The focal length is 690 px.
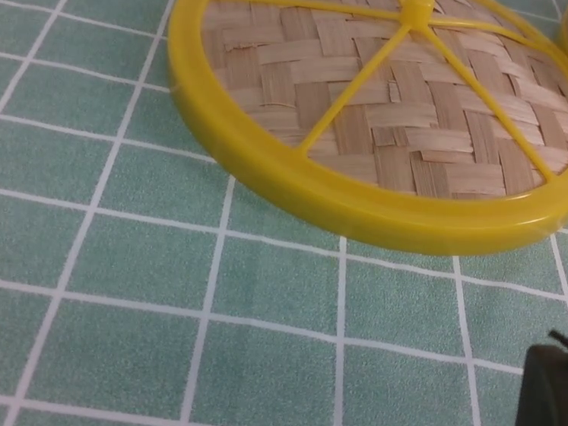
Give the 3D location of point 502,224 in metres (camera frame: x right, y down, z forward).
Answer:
(0.087, 0.004, 0.269)

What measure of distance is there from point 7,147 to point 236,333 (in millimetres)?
113

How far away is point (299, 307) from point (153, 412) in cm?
6.2

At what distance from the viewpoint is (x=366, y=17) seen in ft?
1.048

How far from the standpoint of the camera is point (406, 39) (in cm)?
31.3

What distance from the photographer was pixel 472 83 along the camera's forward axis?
30.4 cm

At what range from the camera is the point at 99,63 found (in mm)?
306

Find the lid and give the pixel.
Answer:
[388, 100]

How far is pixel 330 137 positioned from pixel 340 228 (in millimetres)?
38

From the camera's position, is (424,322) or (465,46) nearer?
(424,322)

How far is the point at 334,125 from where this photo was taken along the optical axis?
0.909 feet

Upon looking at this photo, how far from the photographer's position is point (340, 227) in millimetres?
265

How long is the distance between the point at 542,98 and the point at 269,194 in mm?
147

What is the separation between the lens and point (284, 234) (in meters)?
0.262

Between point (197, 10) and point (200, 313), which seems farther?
point (197, 10)

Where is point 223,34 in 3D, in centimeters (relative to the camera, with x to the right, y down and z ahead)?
(-2.7, -7.9, 30.6)

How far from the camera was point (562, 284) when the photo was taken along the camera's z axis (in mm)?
276
